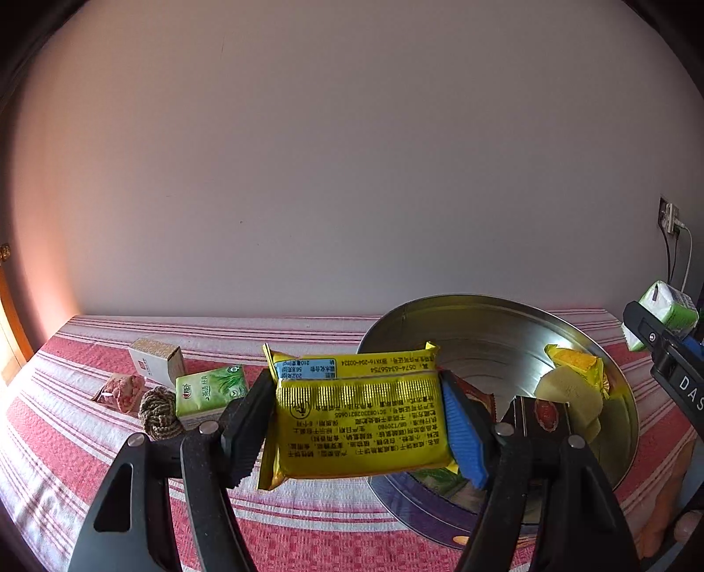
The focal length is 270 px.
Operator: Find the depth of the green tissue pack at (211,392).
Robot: 8.1 inches
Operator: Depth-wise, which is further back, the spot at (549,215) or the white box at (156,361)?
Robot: the spot at (549,215)
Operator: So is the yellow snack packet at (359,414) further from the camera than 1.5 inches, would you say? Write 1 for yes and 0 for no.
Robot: 1
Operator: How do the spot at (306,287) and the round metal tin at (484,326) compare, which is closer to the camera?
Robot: the round metal tin at (484,326)
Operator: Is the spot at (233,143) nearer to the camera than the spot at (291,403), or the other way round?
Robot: the spot at (291,403)
